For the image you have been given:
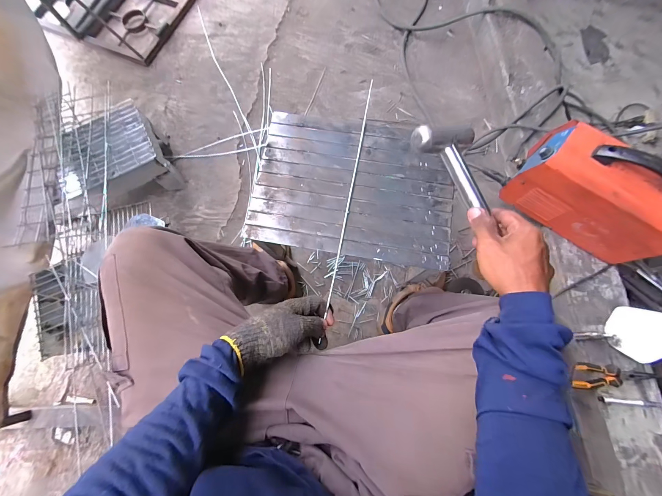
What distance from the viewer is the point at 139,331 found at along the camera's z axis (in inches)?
14.81

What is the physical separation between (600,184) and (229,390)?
771 millimetres

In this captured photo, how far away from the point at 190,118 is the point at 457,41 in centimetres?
101.9

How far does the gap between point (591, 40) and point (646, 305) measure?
3.985 feet

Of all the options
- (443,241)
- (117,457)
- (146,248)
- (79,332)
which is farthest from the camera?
(79,332)

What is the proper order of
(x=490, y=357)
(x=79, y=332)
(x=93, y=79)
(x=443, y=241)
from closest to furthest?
(x=490, y=357) < (x=443, y=241) < (x=79, y=332) < (x=93, y=79)

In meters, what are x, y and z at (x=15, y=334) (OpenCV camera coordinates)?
(-0.786, 0.216, 0.699)

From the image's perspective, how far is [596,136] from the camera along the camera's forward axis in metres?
0.579

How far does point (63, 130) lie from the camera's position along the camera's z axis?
800mm

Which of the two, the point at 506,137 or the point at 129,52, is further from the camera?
the point at 129,52

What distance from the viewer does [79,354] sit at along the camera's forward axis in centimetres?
66.0

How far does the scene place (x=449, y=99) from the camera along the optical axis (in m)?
0.965

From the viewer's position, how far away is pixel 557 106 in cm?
81.6

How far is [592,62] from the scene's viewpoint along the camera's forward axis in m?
1.309

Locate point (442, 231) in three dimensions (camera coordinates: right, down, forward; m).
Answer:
(0.185, -0.027, 0.466)

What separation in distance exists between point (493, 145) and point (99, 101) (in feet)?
4.094

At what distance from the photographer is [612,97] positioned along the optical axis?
1207 mm

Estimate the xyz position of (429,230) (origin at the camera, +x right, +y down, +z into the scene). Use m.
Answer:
(0.164, -0.030, 0.467)

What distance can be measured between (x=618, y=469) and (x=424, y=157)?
32.44 inches

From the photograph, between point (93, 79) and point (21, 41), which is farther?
point (93, 79)

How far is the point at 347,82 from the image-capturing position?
3.289 feet

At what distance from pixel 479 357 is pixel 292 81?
3.545ft

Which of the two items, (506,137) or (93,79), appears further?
(93,79)
